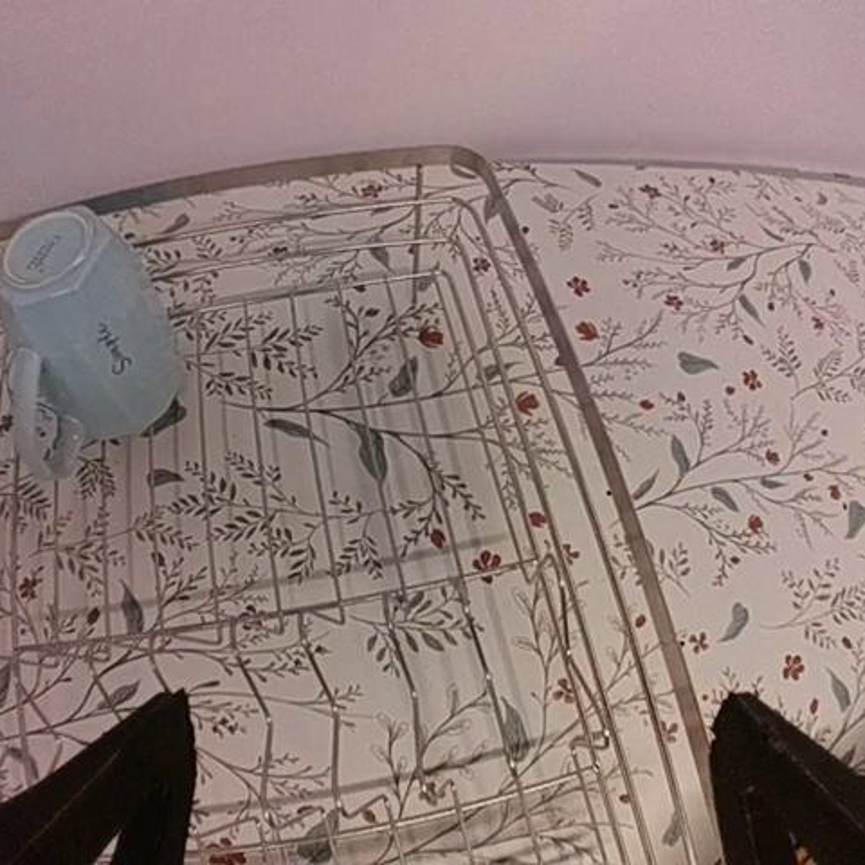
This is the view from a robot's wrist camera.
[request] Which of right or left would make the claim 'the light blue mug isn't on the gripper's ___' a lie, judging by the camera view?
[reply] left
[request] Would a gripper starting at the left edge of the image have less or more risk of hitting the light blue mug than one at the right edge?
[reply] more
